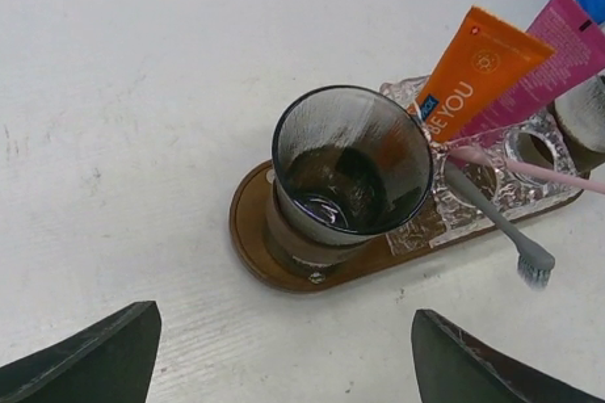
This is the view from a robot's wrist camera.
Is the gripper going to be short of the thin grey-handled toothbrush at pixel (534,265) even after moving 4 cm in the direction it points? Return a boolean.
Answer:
true
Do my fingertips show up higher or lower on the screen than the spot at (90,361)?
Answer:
higher
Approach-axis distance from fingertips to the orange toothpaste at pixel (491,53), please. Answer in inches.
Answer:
6.4 in
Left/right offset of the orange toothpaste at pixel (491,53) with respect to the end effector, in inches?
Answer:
right 3.9 in
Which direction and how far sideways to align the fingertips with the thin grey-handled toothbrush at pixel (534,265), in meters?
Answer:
right 0.109 m
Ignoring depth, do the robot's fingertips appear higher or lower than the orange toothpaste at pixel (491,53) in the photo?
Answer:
lower
